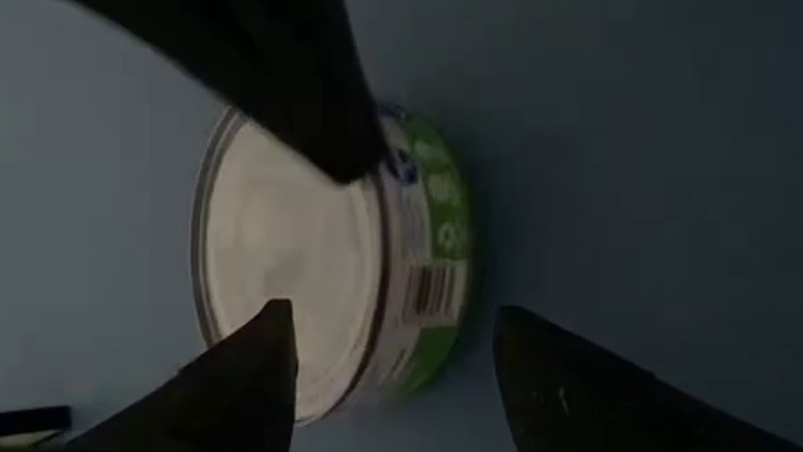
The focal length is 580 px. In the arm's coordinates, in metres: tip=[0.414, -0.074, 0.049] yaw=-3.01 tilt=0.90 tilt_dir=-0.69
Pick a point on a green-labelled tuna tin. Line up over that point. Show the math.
Green-labelled tuna tin: pixel (355, 251)
Going straight down, the gripper lands at: (514, 344)
Error right in the image ≈ -0.019 m
Error up in the image ≈ 0.020 m
Image right, in the arm's axes = (cos(yaw), sin(yaw)) = (cos(-3.01), sin(-3.01)) = (-0.991, -0.131)
Image up, in the arm's axes = (-sin(yaw), cos(yaw)) = (0.131, -0.991)
Move = error right · image right + error up · image up = -0.019 · (-0.991, -0.131) + 0.020 · (0.131, -0.991) = (0.021, -0.017) m
New position = tip + move = (0.414, -0.074) + (0.021, -0.017) = (0.435, -0.091) m
Length of the move = √(0.021² + (-0.017)²) = 0.027 m
Lined up to begin with (within 0.02 m)? 0.027 ≥ 0.02, so no
